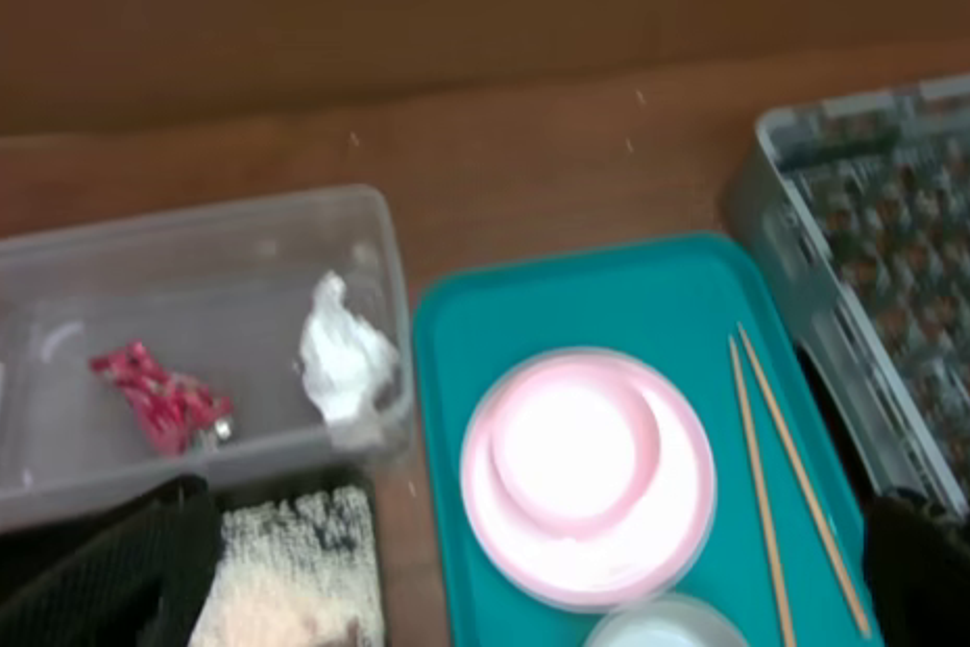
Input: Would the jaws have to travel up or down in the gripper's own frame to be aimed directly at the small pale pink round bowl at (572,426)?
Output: down
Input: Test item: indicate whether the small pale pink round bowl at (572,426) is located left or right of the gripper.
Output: right
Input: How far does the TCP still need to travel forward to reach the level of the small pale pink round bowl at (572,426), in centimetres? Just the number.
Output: 34.3
